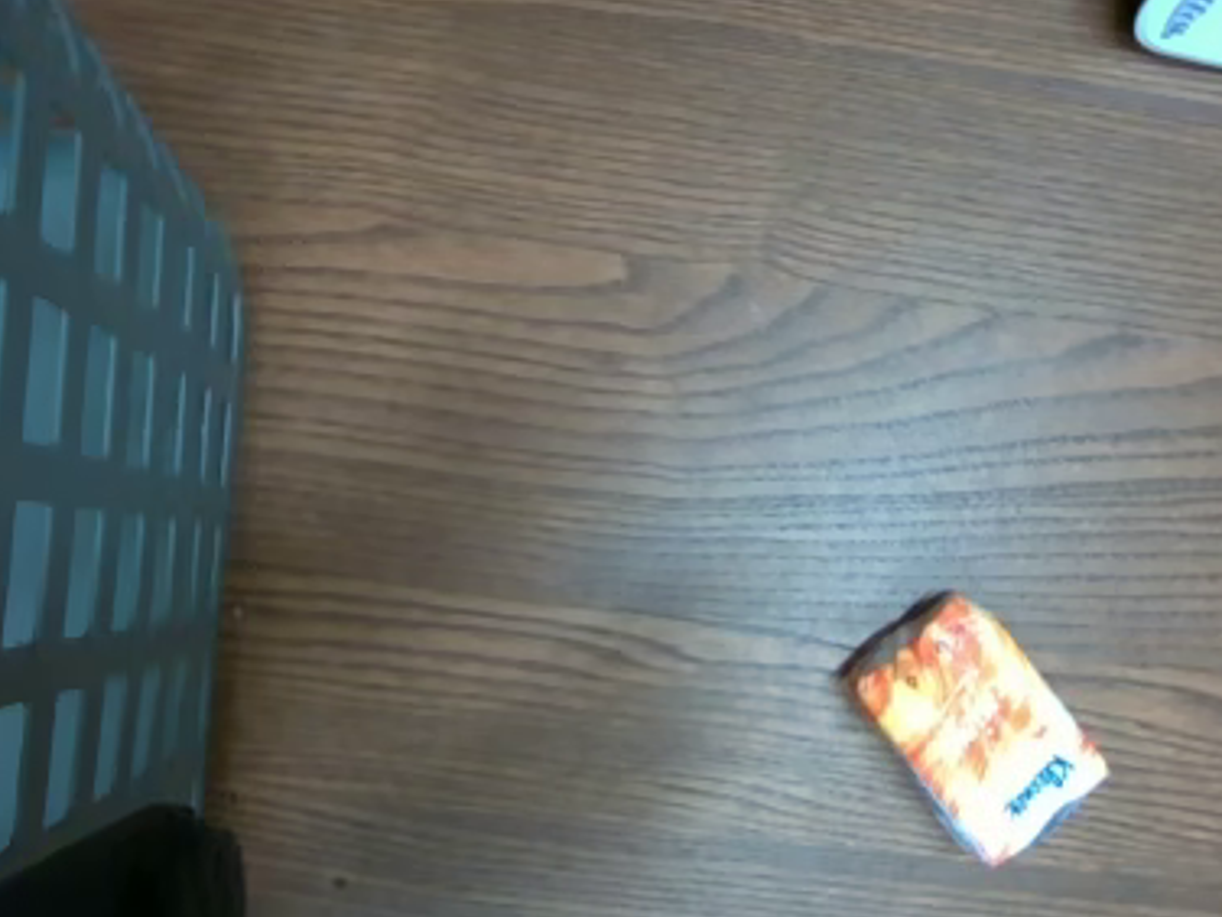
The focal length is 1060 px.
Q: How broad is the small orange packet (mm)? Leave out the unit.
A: 53
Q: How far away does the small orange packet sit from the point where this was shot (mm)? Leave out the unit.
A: 338
